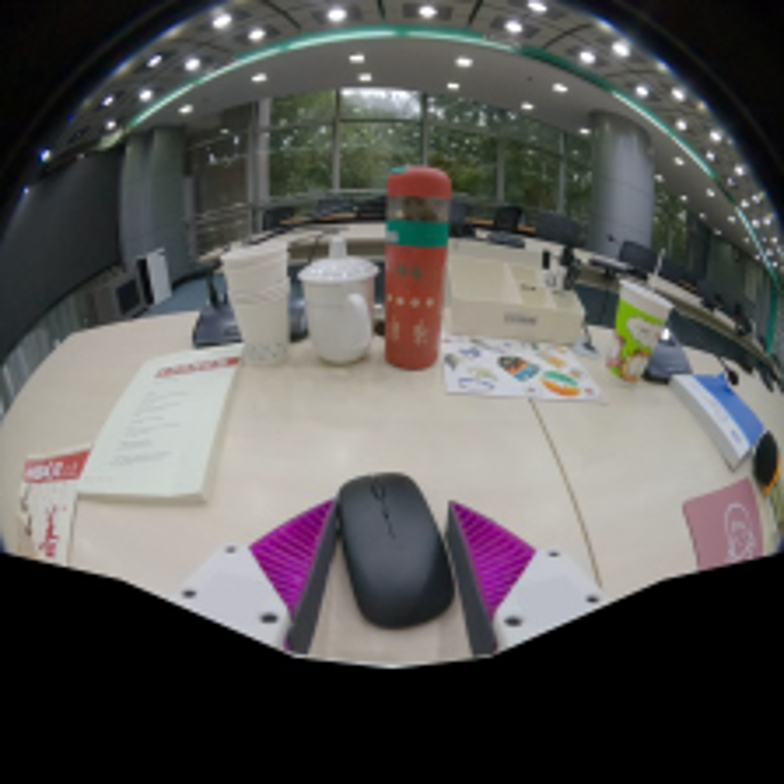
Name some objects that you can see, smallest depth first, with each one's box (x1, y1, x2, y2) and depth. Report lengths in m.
white paper document: [80, 346, 242, 500]; 0.227 m
red bottle: [385, 164, 452, 371]; 0.247 m
green paper cup: [606, 280, 672, 385]; 0.276 m
white paper cup: [220, 245, 287, 294]; 0.276 m
white lidded mug: [298, 238, 378, 364]; 0.289 m
white paper cup: [234, 298, 290, 368]; 0.322 m
colorful sticker sheet: [441, 336, 602, 402]; 0.364 m
beige storage box: [448, 256, 584, 343]; 0.440 m
black office chair: [357, 196, 385, 220]; 2.233 m
black office chair: [494, 206, 525, 234]; 2.316 m
black office chair: [536, 214, 581, 245]; 2.496 m
black office chair: [262, 206, 294, 231]; 3.754 m

